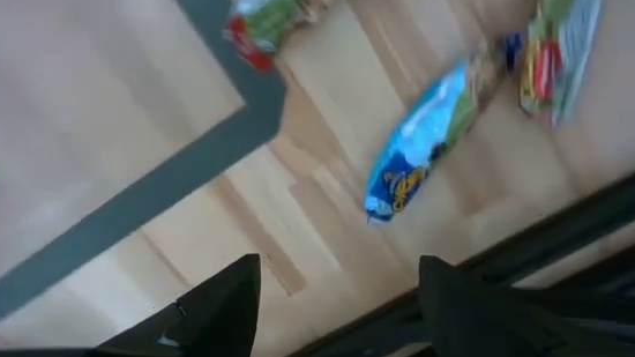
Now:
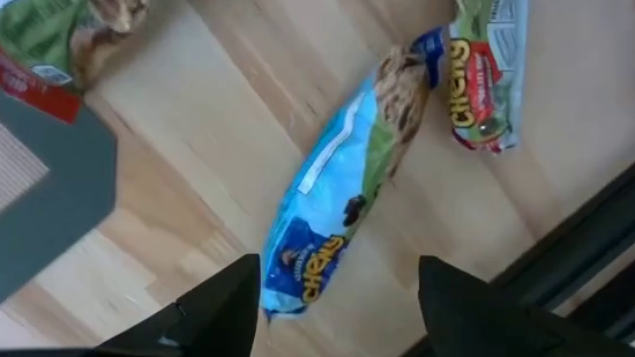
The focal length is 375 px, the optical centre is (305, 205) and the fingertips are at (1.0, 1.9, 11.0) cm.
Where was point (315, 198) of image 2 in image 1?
[411, 140]
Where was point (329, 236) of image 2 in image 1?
[417, 166]
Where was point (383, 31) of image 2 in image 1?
[480, 29]
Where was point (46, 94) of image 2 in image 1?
[257, 56]
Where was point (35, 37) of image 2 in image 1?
[266, 24]
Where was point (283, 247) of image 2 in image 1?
[385, 170]
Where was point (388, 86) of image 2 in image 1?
[474, 67]
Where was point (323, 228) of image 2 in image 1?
[414, 160]
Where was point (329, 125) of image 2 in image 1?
[428, 91]
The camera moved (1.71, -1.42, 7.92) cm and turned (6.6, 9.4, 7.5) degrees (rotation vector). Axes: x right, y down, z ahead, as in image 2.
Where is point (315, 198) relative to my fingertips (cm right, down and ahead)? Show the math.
Same point in image 1: (411, 140)
Lens distortion: small
With the camera's turn undone = (411, 140) rotated by (-6.6, -9.4, -7.5) degrees = (340, 176)
Disparity in x = 340 − 315 = 25 px
Pixels from centre = 340 − 305 = 35 px
Depth = (focal length × move right − pixels from centre × move ahead) ÷ disparity = (375 × 1.71 − 35 × 7.92) ÷ 25 = (641.25 − 277.2) ÷ 25 = 364.05 ÷ 25 = 14.6 cm
Right of the camera = (x − centre x) × depth ÷ focal length = (315 − 305) × 14.6 ÷ 375 = 0.4 cm
Down from the camera = (y − centre y) × depth ÷ focal length = (198 − 205) × 14.6 ÷ 375 = -0.3 cm
Offset = (right, down, depth) − fingertips = (0.4, -0.3, 14.6) − (1.0, 1.9, 11.0) = (-0.6, -2.2, 3.6) cm
Between the fingers? no
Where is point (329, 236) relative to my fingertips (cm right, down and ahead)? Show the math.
Same point in image 1: (417, 166)
Lens distortion: small
With the camera's turn undone = (417, 166) rotated by (-6.6, -9.4, -7.5) degrees = (349, 200)
Disparity in y = 200 − 236 = -36 px
Pixels from centre = 200 − 205 = -5 px
Depth = (focal length × move down − pixels from centre × move ahead) ÷ disparity = (375 × (-1.42) − (-5) × 7.92) ÷ (-36) = (-532.5 − (-39.6)) ÷ (-36) = -492.9 ÷ (-36) = 13.7 cm
Right of the camera = (x − centre x) × depth ÷ focal length = (329 − 305) × 13.7 ÷ 375 = 0.9 cm
Down from the camera = (y − centre y) × depth ÷ focal length = (236 − 205) × 13.7 ÷ 375 = 1.1 cm
Offset = (right, down, depth) − fingertips = (0.9, 1.1, 13.7) − (1.0, 1.9, 11.0) = (-0.1, -0.8, 2.7) cm
Between the fingers? no
